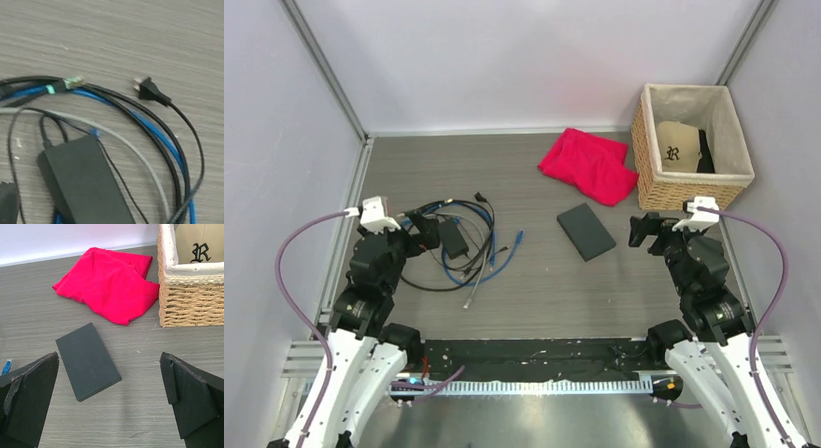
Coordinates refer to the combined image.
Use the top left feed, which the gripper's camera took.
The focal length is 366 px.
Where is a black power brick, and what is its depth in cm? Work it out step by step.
Pixel: (87, 196)
Endpoints: (54, 204), (115, 178)
Size in the image = √((115 − 54)² + (204 − 178)²) = 66 px
True size ≈ 6.3 cm
Depth = focal length × true size / size in the image = 366 × 6.3 / 66 = 34.9 cm
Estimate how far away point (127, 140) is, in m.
0.424
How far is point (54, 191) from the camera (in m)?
0.345
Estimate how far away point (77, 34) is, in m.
0.467
